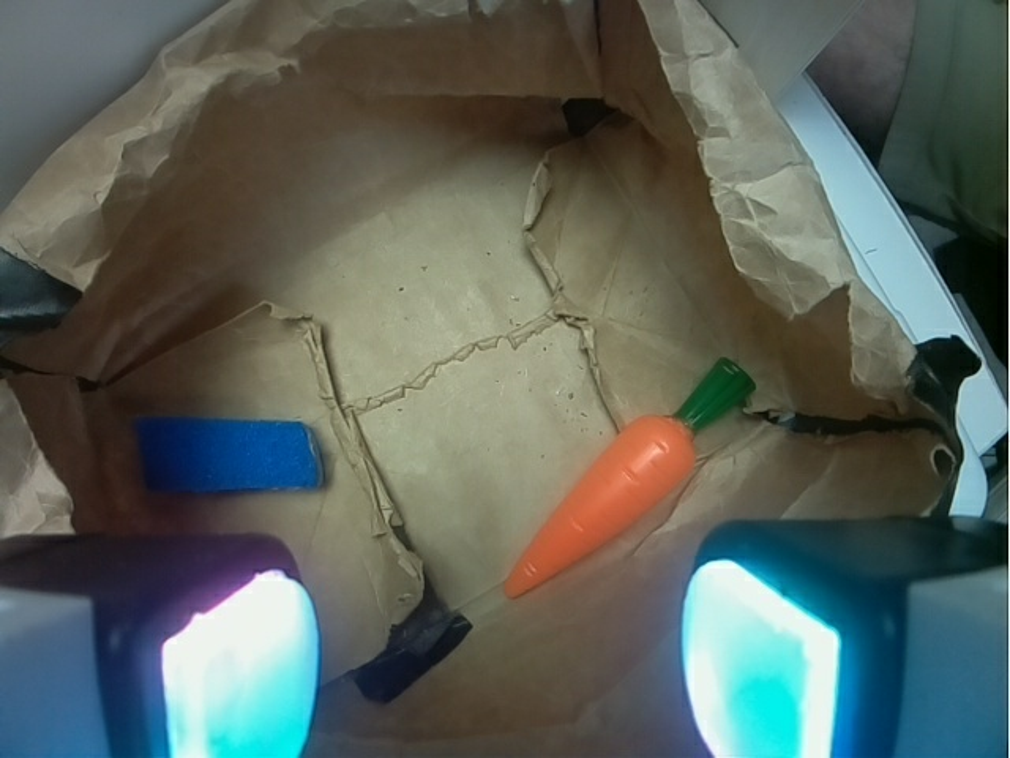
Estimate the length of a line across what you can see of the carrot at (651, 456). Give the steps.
Actual size: about 12.9 cm
Opposite edges: (512, 596), (740, 368)
Size in pixels = sqrt((740 - 512)^2 + (596 - 368)^2) = 322 px
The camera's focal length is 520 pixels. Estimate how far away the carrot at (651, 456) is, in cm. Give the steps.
Distance from the camera = focal length * actual size / size in pixels = 520 * 12.9 / 322 = 20.8 cm
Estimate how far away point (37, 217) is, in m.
0.13
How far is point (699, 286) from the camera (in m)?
0.23
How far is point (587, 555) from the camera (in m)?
0.21
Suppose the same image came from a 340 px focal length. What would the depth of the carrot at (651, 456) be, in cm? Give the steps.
Distance from the camera = focal length * actual size / size in pixels = 340 * 12.9 / 322 = 13.6 cm
